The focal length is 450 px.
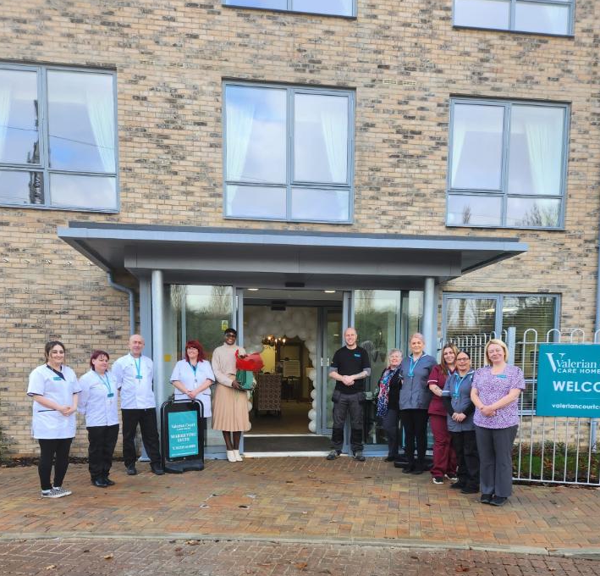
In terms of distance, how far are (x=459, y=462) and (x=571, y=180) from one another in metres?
5.59

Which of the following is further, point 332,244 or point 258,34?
point 258,34

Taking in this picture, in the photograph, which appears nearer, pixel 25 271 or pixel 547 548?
pixel 547 548

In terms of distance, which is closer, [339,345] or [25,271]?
[25,271]

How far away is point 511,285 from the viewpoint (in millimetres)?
7824

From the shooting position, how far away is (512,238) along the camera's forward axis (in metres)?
5.80

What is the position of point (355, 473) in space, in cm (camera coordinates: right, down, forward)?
(73, 248, 595)

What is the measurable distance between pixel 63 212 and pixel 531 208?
7934 millimetres

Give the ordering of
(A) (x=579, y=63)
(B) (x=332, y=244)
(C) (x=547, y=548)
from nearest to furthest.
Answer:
(C) (x=547, y=548)
(B) (x=332, y=244)
(A) (x=579, y=63)

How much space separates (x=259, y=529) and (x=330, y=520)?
0.73 meters

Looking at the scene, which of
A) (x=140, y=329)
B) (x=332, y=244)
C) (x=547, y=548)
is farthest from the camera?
(x=140, y=329)

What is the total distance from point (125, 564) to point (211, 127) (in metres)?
6.06

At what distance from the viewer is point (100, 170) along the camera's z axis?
7.15 m

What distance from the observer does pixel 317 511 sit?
468cm

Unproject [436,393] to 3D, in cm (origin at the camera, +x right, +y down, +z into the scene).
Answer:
(168, 130, 551)

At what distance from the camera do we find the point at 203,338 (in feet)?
22.1

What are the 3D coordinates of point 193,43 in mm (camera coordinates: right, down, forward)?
(-1710, -3916, 7143)

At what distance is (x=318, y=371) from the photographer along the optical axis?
8.49 m

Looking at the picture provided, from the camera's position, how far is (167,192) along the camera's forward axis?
7.16 m

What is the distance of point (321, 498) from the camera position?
5040 mm

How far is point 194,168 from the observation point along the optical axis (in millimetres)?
7221

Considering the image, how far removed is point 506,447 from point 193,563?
11.0 ft

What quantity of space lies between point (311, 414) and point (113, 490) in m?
3.95
